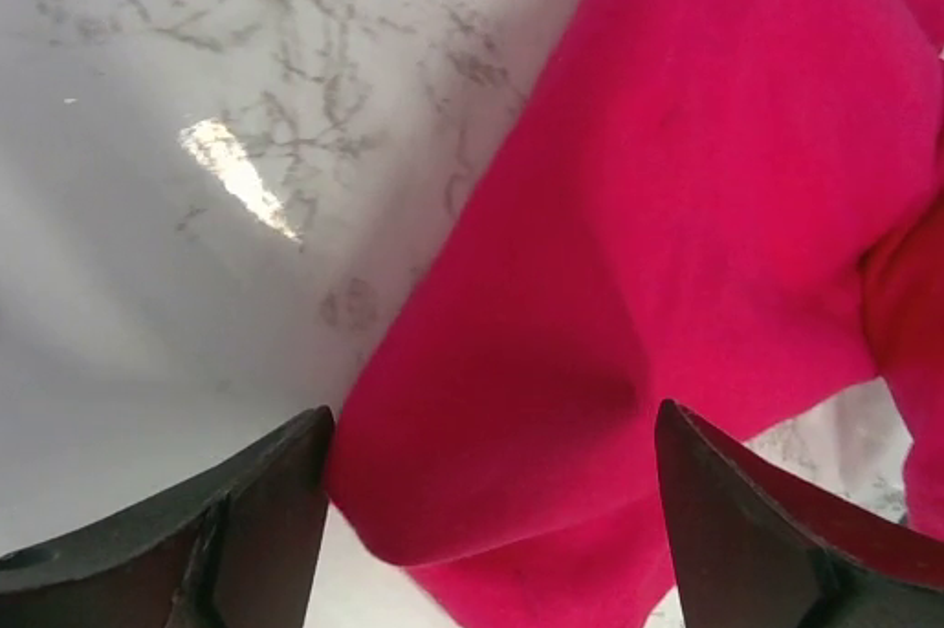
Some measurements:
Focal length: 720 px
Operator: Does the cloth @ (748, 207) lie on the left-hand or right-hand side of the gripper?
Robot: I'd say right.
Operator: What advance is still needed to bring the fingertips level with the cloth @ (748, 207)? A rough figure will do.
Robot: About 6 centimeters.
